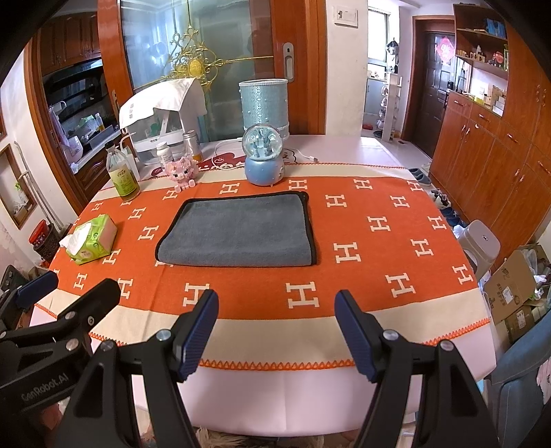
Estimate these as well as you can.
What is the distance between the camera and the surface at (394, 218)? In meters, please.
0.424 meters
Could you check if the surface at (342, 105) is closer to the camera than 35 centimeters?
No
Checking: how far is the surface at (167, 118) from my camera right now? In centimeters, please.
57.4 centimeters
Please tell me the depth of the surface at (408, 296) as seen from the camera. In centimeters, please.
29.8 centimeters
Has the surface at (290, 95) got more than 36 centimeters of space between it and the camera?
Yes
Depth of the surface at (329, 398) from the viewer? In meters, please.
0.210 meters
